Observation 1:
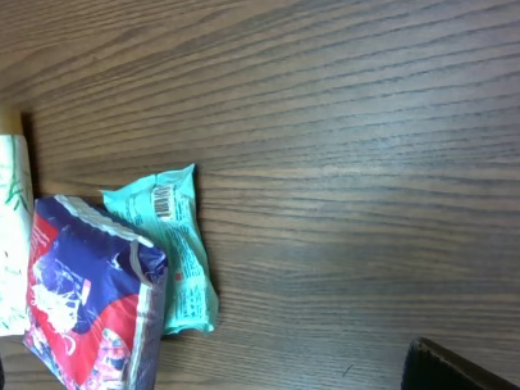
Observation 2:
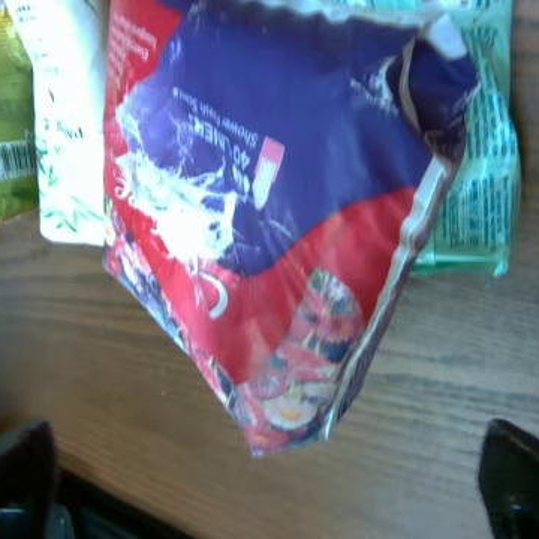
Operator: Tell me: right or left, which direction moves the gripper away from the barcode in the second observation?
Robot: right
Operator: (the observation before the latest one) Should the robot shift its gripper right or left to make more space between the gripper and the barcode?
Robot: right
